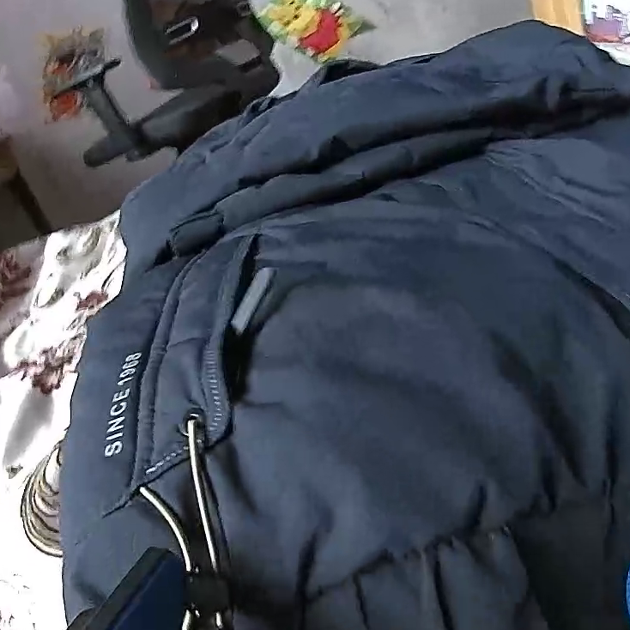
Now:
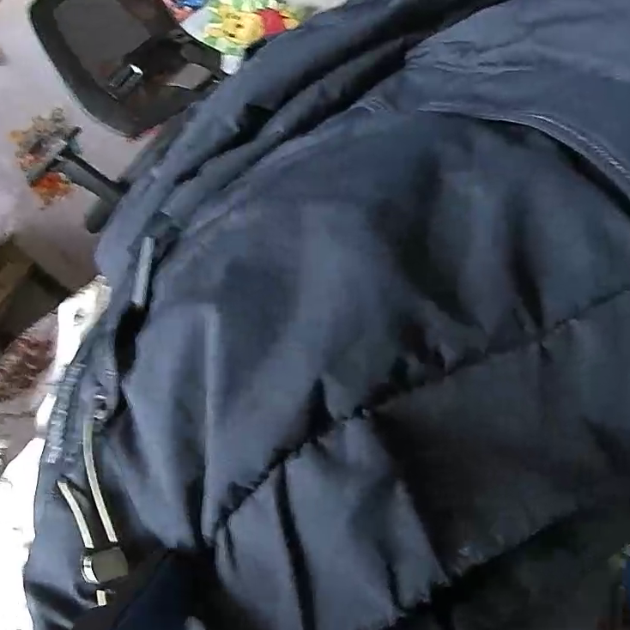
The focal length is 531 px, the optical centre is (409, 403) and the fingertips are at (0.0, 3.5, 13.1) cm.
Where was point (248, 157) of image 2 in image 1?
[323, 191]
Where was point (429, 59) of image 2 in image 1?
[512, 163]
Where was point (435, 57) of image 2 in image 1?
[519, 163]
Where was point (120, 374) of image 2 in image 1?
[230, 403]
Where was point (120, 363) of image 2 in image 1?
[229, 390]
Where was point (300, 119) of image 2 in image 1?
[378, 172]
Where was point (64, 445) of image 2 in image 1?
[134, 446]
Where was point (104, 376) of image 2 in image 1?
[201, 394]
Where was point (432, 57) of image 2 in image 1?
[515, 162]
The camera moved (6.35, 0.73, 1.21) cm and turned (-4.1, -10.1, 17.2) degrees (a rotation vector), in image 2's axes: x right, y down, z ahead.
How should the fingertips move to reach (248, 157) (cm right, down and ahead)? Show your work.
Same point in image 1: (323, 191)
Lens distortion: too large to triangulate
Depth by eye ≈ 26.4 cm
Right of the camera ≈ -9.0 cm
Down from the camera ≈ -13.8 cm
Offset = (right, down, depth) − fingertips = (-9.0, -13.8, 26.4) − (0.0, 3.5, 13.1) = (-9.0, -17.3, 13.3) cm
Is that point where the fingertips would close? no
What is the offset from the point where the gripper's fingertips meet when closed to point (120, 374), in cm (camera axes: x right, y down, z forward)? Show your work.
Same point in image 1: (230, 403)
Lens distortion: too large to triangulate
Depth by eye ≈ 13.8 cm
Right of the camera ≈ -8.4 cm
Down from the camera ≈ -0.8 cm
Offset = (right, down, depth) − fingertips = (-8.4, -0.8, 13.8) − (0.0, 3.5, 13.1) = (-8.4, -4.3, 0.7) cm
Is that point where the fingertips would close? no
